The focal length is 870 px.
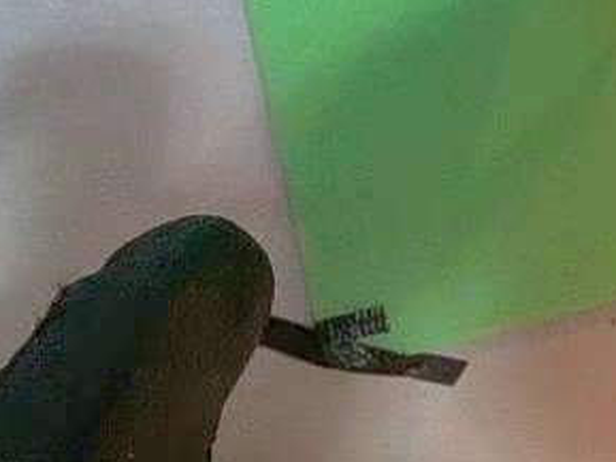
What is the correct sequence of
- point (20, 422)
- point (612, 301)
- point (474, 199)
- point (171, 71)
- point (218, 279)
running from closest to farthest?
point (20, 422) → point (218, 279) → point (171, 71) → point (474, 199) → point (612, 301)

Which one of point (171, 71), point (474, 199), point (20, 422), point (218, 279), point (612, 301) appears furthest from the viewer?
point (612, 301)

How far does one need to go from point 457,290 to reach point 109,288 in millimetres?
318

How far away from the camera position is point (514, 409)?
45.0cm

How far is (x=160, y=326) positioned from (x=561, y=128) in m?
0.292

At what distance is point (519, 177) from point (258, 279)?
27.0 centimetres

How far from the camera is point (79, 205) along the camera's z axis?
325 millimetres

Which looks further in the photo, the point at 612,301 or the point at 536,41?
the point at 612,301

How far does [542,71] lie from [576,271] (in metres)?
0.114

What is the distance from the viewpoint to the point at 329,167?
33.4cm

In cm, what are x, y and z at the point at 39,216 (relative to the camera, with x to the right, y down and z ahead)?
(-9.3, -0.6, 32.5)

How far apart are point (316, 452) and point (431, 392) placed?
2.49 inches

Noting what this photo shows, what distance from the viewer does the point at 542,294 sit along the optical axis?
0.400 meters

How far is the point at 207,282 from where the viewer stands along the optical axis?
9.0 cm

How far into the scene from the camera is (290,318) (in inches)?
14.86

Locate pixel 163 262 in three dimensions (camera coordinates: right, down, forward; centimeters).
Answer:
(-1.4, 0.3, 8.6)

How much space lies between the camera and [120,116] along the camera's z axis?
306mm

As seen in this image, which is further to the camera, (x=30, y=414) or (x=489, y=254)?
(x=489, y=254)

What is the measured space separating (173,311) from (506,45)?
260 millimetres

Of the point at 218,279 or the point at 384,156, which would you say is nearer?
the point at 218,279

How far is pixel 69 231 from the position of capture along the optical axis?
1.088 ft

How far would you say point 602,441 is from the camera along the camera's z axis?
0.487 meters

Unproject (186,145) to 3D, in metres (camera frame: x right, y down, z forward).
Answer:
(-0.042, -0.030, 0.318)
